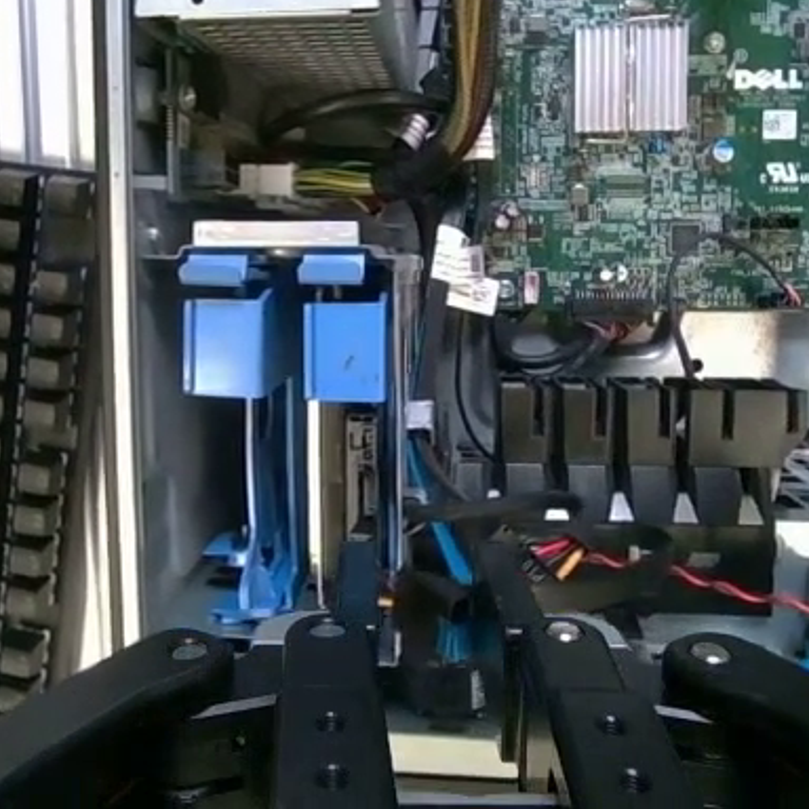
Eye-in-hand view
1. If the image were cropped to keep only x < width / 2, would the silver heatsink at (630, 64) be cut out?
yes
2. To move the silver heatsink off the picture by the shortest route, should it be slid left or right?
right
